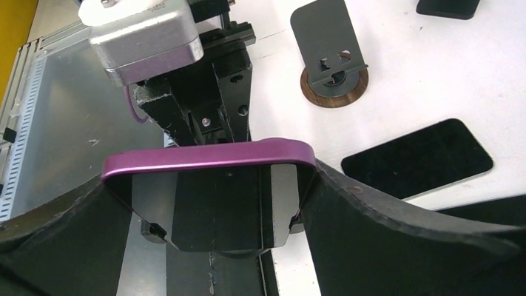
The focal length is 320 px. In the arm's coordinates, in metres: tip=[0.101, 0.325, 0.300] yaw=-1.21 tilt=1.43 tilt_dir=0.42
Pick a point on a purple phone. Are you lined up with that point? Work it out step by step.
Purple phone: pixel (217, 194)
Spot straight below the gripper: (307, 251)
Error right in the image ≈ 0.011 m, ignoring height (the point only appears left of the landing spot because of the viewpoint)
Error up in the image ≈ -0.025 m, ignoring height (the point only appears above the landing spot because of the viewpoint)
Image right, in the arm's axes = (cos(yaw), sin(yaw)) = (cos(-1.21), sin(-1.21)) = (0.353, -0.936)
Image up, in the arm's axes = (-sin(yaw), cos(yaw)) = (0.936, 0.353)
Move = error right × image right + error up × image up = 0.011 × (0.353, -0.936) + (-0.025) × (0.936, 0.353) = (-0.020, -0.019) m
New position = tip + move = (0.101, 0.325) + (-0.020, -0.019) = (0.081, 0.306) m
Distance to move = √((-0.020)² + (-0.019)²) = 0.028 m
Lined up (within 0.02 m)? 0.028 ≥ 0.02, so no
